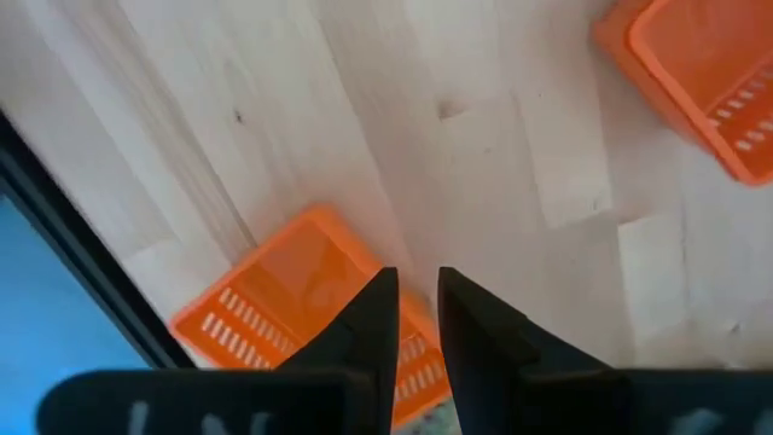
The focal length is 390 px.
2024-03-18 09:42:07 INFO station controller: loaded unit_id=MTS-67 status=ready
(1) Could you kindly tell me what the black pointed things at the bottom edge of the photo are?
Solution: They are the fingers of the gripper.
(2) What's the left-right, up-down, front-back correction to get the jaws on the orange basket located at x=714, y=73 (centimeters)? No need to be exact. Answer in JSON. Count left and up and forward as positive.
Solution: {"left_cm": -18, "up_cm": 6, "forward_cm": 14}
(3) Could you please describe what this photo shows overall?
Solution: The photo looks onto a pale wooden surface with two orange plastic baskets on it, one near the bottom and one at the upper right. Dark gripper fingers reach in from the bottom edge, and a blue area with a black border is at the lower left. The picture is slightly blurry.
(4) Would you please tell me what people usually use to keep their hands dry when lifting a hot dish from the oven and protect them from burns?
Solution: Oven mitts
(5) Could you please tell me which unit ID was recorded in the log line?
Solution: MTS-67
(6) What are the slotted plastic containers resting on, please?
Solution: They are resting on a light wooden surface.
